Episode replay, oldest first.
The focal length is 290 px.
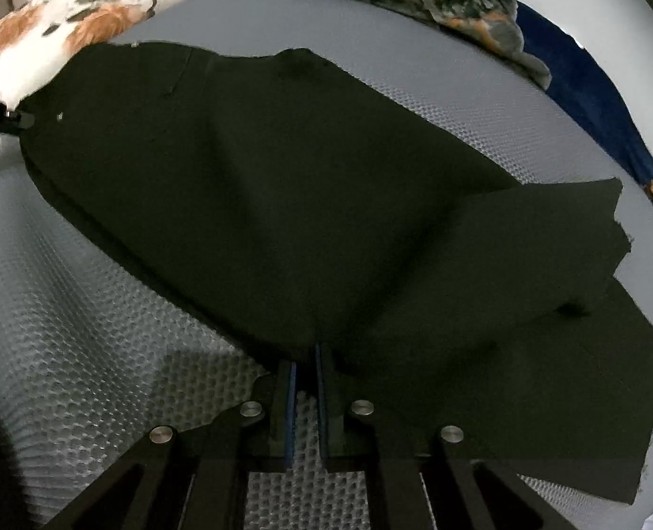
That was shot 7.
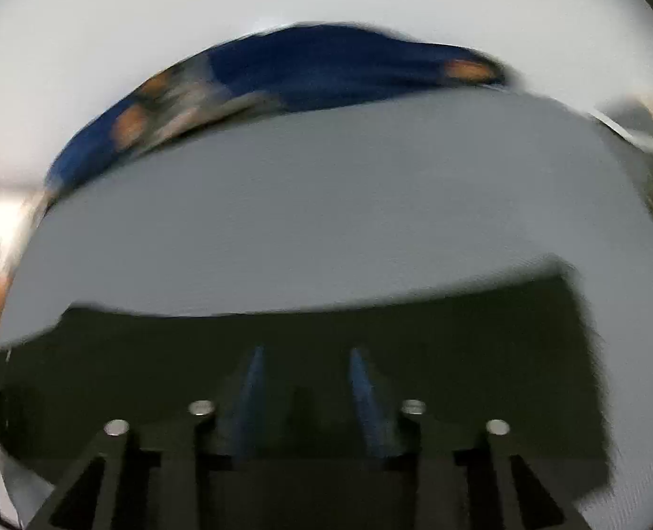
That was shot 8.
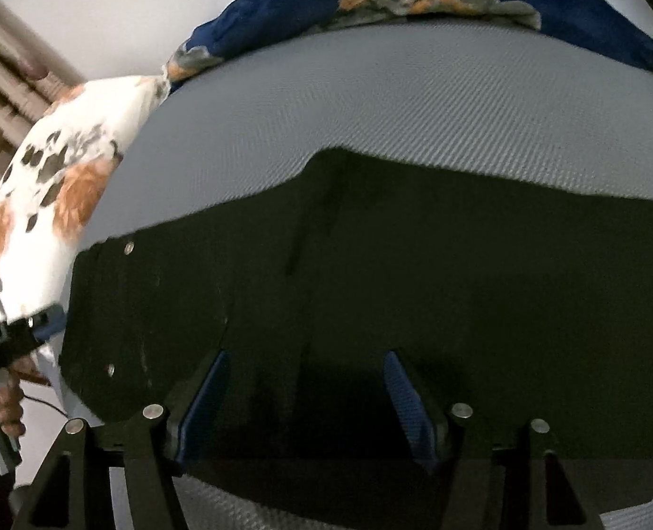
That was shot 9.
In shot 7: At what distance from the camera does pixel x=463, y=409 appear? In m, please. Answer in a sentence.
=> The camera is 0.108 meters from pixel x=463, y=409.
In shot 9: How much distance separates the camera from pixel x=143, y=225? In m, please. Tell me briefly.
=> Roughly 0.292 meters.
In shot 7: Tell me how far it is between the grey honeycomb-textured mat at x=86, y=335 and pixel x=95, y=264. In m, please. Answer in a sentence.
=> They're about 0.044 meters apart.
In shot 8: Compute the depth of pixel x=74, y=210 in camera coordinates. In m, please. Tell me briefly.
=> Depth: 0.453 meters.
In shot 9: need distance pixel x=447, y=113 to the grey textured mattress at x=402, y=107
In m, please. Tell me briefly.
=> Looks like 0.040 meters.
